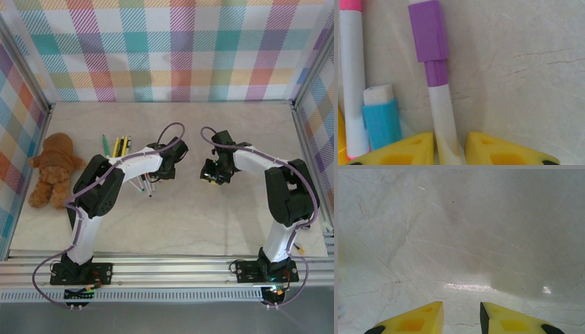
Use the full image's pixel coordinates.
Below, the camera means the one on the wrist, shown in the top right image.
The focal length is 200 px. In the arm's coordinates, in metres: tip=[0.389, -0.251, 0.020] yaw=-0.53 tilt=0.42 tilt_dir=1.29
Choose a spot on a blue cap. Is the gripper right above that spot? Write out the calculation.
Blue cap: pixel (381, 122)
Spot straight below the gripper: (451, 141)
Gap right in the image ≈ -0.030 m
Gap up in the image ≈ 0.011 m
Image right, in the arm's axes = (cos(yaw), sin(yaw)) = (cos(-0.53), sin(-0.53)) = (0.863, -0.506)
Image up, in the arm's axes = (-sin(yaw), cos(yaw)) = (0.506, 0.863)
Move = gap right × image right + gap up × image up = -0.030 × (0.863, -0.506) + 0.011 × (0.506, 0.863) = (-0.020, 0.025) m
Goal = tip + move = (0.389, -0.251) + (-0.020, 0.025) = (0.369, -0.226) m
Distance to move = √((-0.020)² + 0.025²) = 0.032 m
Lined up (within 0.02 m)? 0.032 ≥ 0.02, so no
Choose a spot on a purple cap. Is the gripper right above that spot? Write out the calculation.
Purple cap: pixel (428, 31)
Spot straight below the gripper: (451, 141)
Gap right in the image ≈ -0.007 m
Gap up in the image ≈ 0.050 m
Image right, in the arm's axes = (cos(yaw), sin(yaw)) = (cos(-0.53), sin(-0.53)) = (0.863, -0.506)
Image up, in the arm's axes = (-sin(yaw), cos(yaw)) = (0.506, 0.863)
Move = gap right × image right + gap up × image up = -0.007 × (0.863, -0.506) + 0.050 × (0.506, 0.863) = (0.019, 0.047) m
Goal = tip + move = (0.389, -0.251) + (0.019, 0.047) = (0.408, -0.204) m
Distance to move = √(0.019² + 0.047²) = 0.051 m
Lined up (within 0.02 m)? 0.051 ≥ 0.02, so no
